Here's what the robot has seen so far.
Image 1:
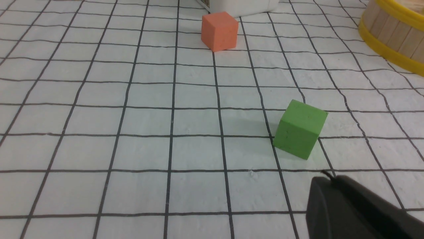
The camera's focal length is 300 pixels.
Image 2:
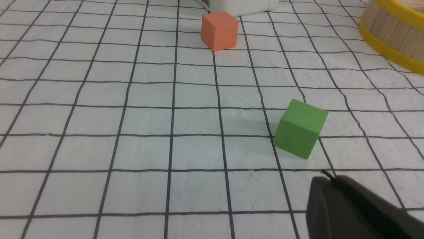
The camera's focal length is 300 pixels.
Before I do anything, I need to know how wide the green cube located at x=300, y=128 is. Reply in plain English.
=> Roughly 1.5 inches.
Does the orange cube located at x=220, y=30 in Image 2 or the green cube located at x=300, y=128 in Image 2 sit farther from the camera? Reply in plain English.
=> The orange cube is farther.
